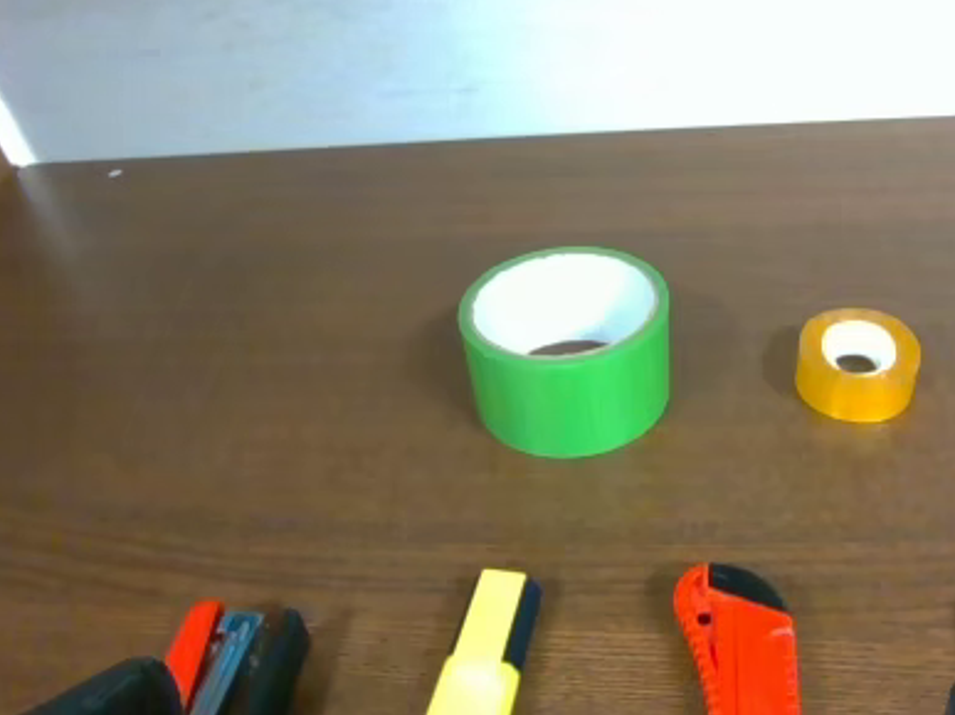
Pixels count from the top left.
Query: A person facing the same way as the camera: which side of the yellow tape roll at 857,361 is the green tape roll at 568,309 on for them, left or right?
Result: left
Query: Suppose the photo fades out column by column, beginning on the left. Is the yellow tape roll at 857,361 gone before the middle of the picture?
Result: no
